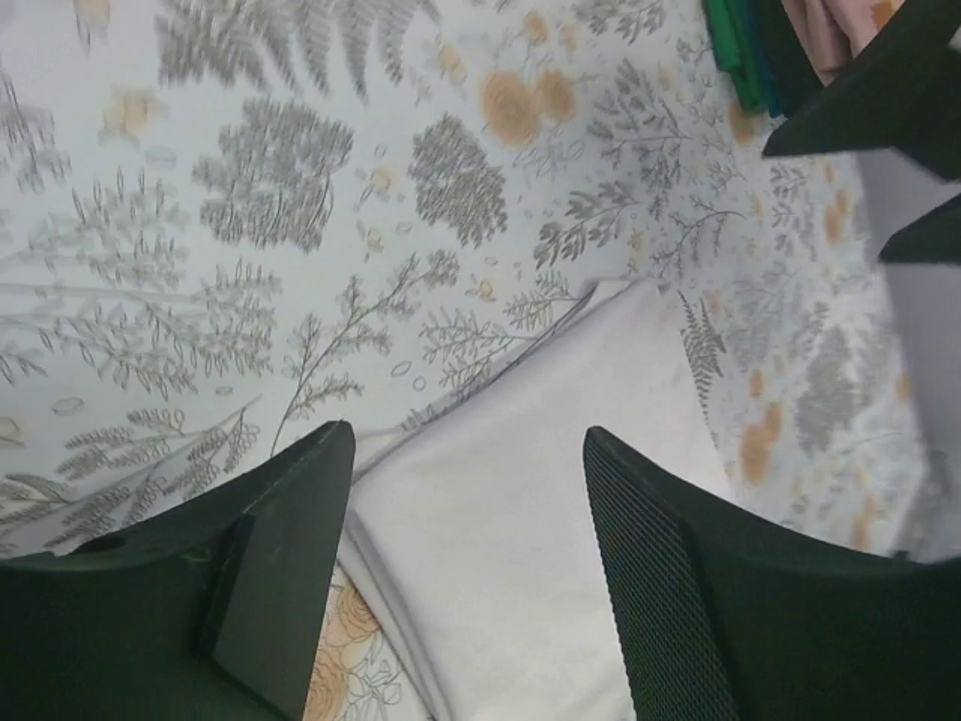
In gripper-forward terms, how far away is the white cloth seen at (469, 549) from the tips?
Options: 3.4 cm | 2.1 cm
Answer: 2.1 cm
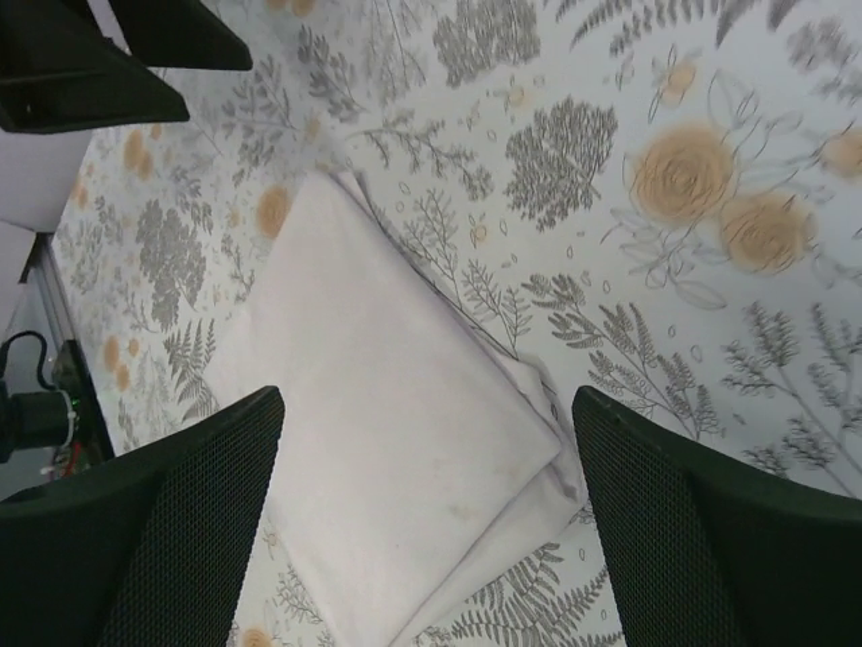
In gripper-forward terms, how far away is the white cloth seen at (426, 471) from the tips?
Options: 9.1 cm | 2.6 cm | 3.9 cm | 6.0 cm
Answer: 3.9 cm
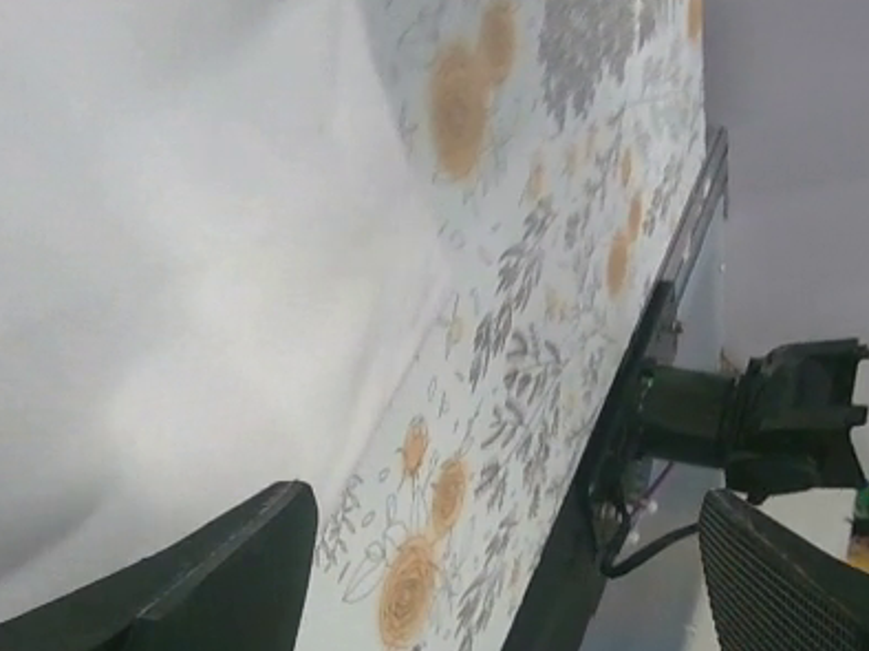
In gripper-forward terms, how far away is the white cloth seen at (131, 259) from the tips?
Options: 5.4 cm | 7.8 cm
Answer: 5.4 cm
